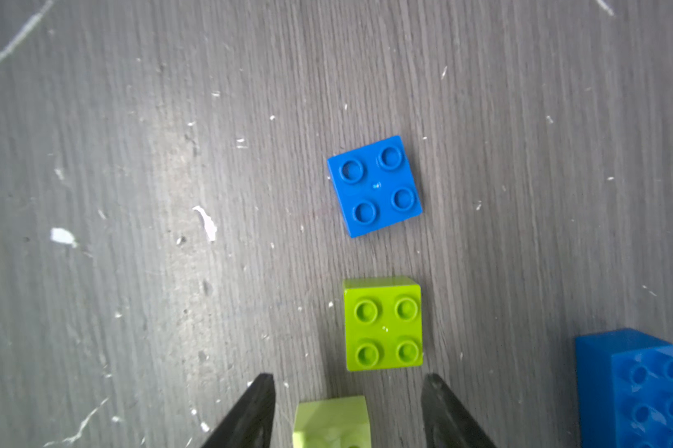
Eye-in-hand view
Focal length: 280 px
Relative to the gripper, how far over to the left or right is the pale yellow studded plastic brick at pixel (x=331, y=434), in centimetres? 1.1 cm to the left
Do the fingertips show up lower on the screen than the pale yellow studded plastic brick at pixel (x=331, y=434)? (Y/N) N
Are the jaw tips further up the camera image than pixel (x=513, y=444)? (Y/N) Y
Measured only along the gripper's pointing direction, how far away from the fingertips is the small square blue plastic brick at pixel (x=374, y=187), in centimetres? 4.3 cm
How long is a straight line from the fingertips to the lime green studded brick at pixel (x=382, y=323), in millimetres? 24 mm
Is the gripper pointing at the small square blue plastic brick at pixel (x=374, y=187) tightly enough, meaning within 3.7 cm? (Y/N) N
